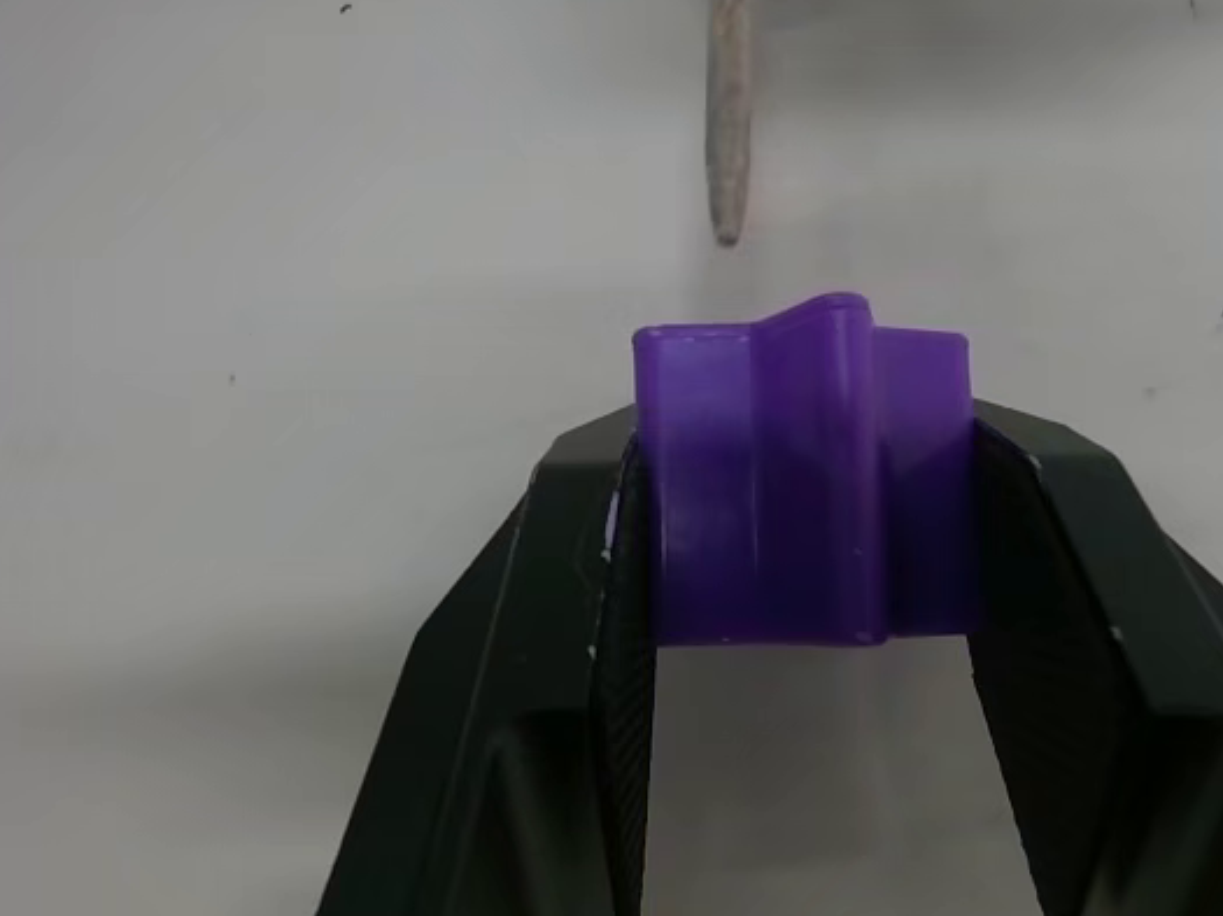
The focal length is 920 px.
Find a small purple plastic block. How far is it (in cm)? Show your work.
Position in the image: (809, 430)
Edge pixels: (797, 306), (819, 641)
Apparent span = √((819 - 797)² + (641 - 306)²) = 336 px
Physical span ≈ 2.9 cm
Distance from the camera = focal length × physical span / apparent span = 920 × 2.9 / 336 = 7.9 cm
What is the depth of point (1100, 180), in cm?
12.6
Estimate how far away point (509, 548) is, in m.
0.07
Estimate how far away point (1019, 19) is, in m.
0.13
